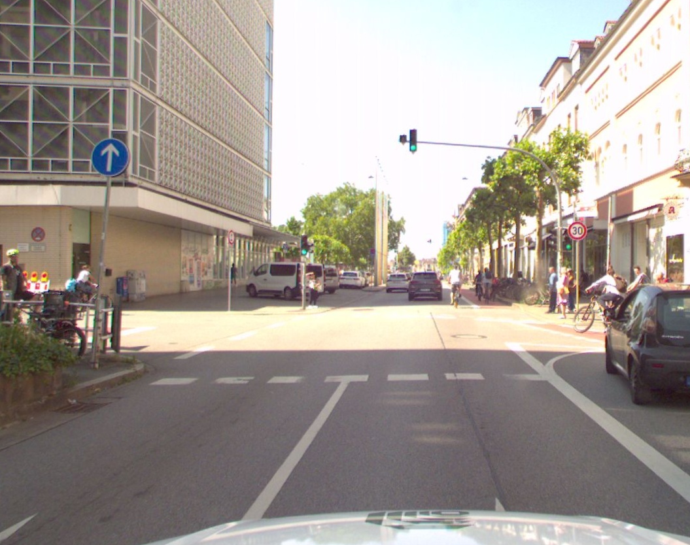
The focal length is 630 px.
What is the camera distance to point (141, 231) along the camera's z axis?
32.3m

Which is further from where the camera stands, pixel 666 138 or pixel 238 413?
pixel 666 138

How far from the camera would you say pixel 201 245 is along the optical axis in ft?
134

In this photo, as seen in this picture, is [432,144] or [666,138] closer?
[432,144]

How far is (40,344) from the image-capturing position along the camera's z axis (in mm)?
8005

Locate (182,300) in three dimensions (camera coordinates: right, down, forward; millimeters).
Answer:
(-7564, 1346, 31348)

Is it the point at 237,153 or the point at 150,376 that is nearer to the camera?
the point at 150,376

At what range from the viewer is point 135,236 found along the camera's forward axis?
1247 inches

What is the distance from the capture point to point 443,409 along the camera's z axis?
6.95 m

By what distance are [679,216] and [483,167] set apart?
9.36 metres

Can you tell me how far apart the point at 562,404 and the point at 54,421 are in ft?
18.6

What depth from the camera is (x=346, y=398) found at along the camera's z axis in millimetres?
7807

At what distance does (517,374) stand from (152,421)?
16.9 feet

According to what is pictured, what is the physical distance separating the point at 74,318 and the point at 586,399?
7.76 metres

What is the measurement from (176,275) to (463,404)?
31325 millimetres

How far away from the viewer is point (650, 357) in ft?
22.7

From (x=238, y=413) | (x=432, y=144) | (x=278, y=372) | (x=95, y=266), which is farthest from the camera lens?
(x=95, y=266)

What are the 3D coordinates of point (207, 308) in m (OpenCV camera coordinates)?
(-5.56, 1.48, 27.07)

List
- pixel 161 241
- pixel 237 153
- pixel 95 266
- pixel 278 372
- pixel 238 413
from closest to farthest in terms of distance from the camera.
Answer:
pixel 238 413 → pixel 278 372 → pixel 95 266 → pixel 161 241 → pixel 237 153

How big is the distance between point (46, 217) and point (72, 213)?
3.71ft

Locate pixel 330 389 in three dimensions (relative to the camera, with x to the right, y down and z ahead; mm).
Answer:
(-139, 1533, 8476)

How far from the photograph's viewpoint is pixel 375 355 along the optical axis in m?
11.6

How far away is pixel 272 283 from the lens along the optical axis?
3398cm
